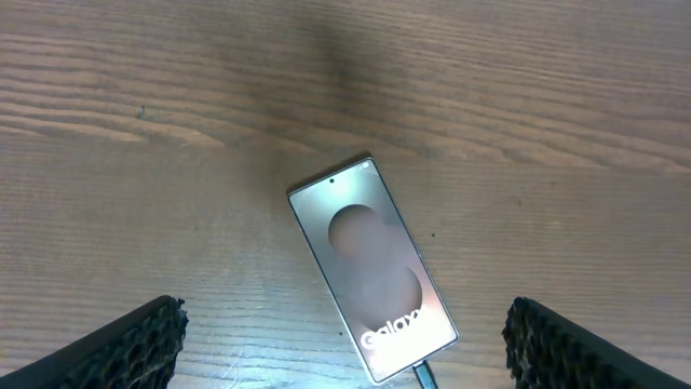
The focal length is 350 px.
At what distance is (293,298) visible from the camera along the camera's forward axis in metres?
0.27

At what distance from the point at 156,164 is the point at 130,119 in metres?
0.04

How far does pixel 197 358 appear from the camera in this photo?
258 mm

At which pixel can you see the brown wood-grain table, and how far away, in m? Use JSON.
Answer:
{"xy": [163, 130], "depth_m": 0.276}

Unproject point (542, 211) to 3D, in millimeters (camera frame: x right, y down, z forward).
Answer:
(172, 14, 309)

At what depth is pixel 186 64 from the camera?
28.5 centimetres

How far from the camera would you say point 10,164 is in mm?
258

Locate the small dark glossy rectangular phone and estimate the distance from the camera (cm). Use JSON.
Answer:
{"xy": [369, 268], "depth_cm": 27.3}

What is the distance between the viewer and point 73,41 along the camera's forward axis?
275mm

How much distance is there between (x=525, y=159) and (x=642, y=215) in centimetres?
12.6

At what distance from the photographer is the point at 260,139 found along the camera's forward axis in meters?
0.28

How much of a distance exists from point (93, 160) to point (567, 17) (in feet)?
1.45

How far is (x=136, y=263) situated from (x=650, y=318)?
435mm

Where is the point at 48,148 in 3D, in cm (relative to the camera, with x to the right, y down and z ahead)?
(-22.8, -3.5, 26.3)

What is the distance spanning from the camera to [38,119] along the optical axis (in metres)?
0.27

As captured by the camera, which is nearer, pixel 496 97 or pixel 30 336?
pixel 30 336

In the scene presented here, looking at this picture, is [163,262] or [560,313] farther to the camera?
[560,313]

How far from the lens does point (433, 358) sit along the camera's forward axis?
28.1 centimetres

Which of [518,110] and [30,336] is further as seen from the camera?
[518,110]
